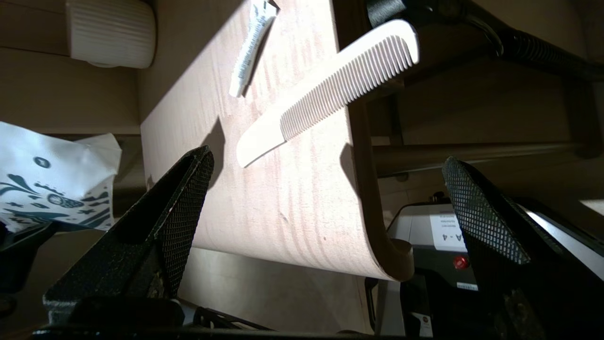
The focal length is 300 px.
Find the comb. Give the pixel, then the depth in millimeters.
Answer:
(330, 89), 165 millimeters

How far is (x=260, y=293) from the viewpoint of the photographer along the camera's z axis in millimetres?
1643

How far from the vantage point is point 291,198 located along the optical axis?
20.4 cm

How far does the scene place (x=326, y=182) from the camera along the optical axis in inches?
6.98

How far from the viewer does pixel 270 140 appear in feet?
0.702

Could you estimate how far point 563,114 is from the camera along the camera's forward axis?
64.3cm

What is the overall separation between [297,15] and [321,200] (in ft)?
0.376

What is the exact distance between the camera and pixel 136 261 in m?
0.065

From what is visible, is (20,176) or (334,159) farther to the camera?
(20,176)

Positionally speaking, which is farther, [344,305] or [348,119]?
[344,305]

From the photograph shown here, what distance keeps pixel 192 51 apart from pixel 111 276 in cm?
31.1

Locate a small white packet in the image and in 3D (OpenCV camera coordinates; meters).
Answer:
[249, 44], at (-0.037, -0.089, 0.212)

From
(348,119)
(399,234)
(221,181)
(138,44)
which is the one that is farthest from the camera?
(399,234)

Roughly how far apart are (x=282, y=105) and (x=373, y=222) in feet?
0.309

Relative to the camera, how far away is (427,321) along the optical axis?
712 millimetres

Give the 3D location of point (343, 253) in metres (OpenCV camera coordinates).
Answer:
(0.024, 0.048, 0.178)

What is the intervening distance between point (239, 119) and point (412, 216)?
57.3 centimetres

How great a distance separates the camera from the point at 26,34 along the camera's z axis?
0.432 m

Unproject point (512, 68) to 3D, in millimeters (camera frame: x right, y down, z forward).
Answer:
(501, -247, 717)
